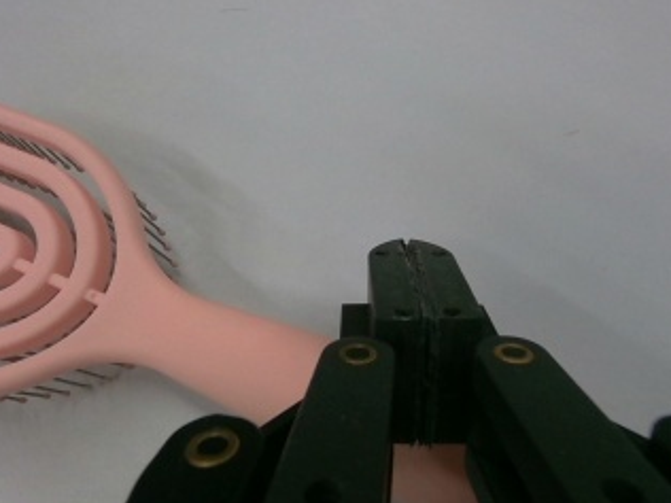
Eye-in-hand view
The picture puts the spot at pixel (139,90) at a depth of 7.3 inches.
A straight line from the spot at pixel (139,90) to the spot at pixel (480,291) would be 5.9 inches long.
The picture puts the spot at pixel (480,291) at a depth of 5.1 inches.
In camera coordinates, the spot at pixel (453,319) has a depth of 2.9 inches.
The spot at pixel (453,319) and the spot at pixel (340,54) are 5.6 inches apart.
